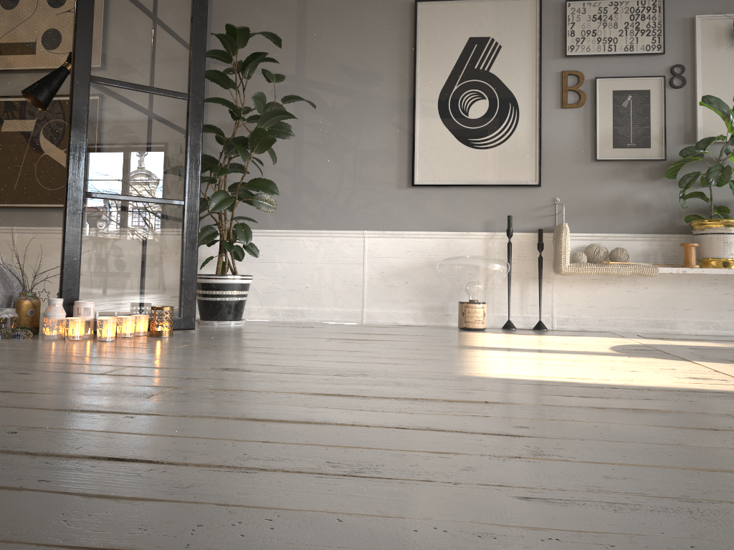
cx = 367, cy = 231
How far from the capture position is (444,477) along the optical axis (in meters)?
0.98

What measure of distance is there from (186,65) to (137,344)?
58.1 inches

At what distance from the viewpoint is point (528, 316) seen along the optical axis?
393cm

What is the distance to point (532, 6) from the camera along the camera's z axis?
4.05 metres

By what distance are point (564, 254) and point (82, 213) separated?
2562 millimetres

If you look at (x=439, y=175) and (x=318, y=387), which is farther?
(x=439, y=175)

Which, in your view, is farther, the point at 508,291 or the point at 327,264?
the point at 327,264

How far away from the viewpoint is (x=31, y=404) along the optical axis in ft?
4.73

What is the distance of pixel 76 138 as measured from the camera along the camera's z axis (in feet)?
9.69

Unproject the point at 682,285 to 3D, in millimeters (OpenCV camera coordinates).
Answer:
(1904, 324, 3825)

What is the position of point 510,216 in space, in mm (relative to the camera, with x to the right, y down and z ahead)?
(876, -92, 3864)

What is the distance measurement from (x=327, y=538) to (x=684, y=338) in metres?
3.25

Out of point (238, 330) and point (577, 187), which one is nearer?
point (238, 330)

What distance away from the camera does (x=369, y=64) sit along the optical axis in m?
4.20

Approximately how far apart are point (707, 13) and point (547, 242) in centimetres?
172

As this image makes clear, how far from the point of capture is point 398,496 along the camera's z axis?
2.94ft

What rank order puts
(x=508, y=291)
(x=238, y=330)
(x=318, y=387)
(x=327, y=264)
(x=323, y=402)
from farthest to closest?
(x=327, y=264) > (x=508, y=291) > (x=238, y=330) > (x=318, y=387) > (x=323, y=402)

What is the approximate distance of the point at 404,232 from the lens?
4.06 meters

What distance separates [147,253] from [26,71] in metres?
2.31

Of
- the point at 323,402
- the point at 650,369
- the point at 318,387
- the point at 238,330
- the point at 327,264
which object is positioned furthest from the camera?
the point at 327,264

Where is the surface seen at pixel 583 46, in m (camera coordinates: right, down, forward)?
(1.36, -1.16, 3.99)

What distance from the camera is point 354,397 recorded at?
1614 millimetres

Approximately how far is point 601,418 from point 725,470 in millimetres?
379
